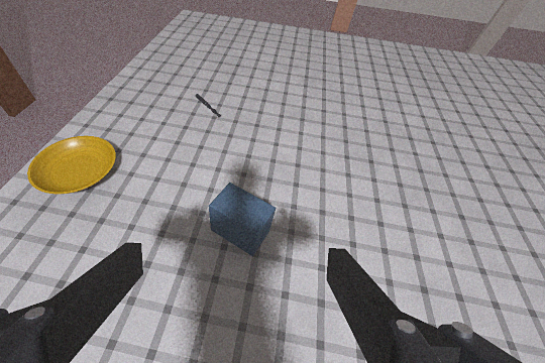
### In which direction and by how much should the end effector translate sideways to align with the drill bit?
8.2 cm to the left

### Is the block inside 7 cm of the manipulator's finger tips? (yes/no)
no

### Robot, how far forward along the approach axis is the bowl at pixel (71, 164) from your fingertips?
24.6 cm

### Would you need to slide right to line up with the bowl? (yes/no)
no

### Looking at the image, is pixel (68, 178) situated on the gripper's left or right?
left

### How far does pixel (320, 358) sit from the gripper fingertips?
19.7 cm

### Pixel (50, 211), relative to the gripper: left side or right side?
left

